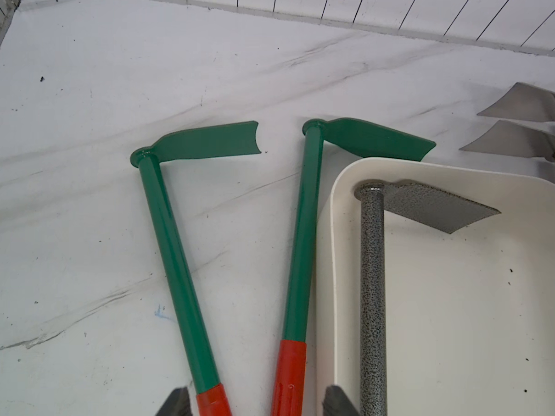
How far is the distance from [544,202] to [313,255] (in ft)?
0.78

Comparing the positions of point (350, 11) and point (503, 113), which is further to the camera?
point (350, 11)

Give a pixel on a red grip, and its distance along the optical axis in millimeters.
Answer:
(287,407), 252 millimeters

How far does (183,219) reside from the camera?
316 millimetres

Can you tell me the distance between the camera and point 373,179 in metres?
0.33

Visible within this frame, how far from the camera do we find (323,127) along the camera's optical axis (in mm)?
369

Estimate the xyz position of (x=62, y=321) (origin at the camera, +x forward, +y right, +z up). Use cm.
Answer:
(25.4, -19.5, -9.7)

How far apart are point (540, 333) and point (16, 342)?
1.668 feet

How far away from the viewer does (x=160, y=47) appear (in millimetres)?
402

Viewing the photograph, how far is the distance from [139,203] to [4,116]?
18.6 centimetres

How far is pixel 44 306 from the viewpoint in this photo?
256 millimetres

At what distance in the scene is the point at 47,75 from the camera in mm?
351

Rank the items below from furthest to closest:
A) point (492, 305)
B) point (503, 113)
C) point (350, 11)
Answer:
point (350, 11), point (503, 113), point (492, 305)

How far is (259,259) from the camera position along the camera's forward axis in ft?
1.04

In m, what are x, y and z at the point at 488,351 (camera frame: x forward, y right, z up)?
(0.326, 0.207, -0.135)

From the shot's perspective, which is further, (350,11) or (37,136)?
(350,11)

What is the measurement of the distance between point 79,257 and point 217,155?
174 mm

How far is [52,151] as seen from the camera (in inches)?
12.39
